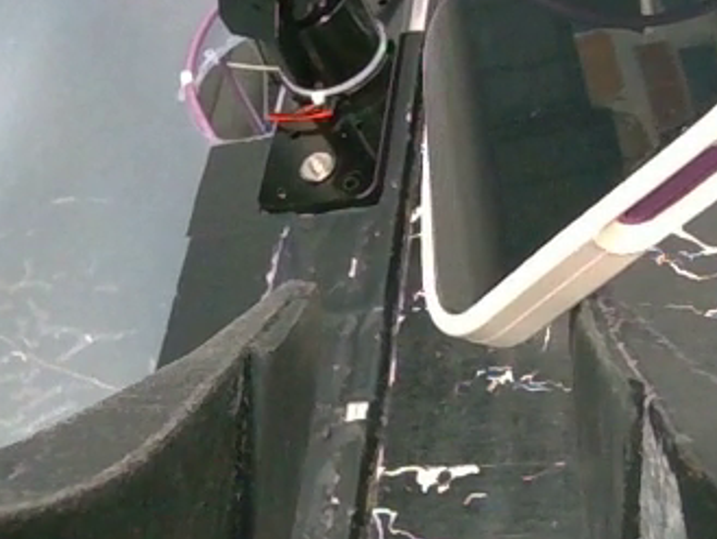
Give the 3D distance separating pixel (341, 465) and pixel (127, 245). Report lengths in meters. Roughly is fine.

0.20 m

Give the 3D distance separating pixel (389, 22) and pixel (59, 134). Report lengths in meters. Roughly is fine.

0.23 m

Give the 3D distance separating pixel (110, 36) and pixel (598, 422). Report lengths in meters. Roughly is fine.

0.63 m

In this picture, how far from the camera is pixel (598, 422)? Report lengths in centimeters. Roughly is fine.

10 cm

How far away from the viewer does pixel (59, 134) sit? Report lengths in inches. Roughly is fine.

25 in

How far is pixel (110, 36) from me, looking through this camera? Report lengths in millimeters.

676 mm

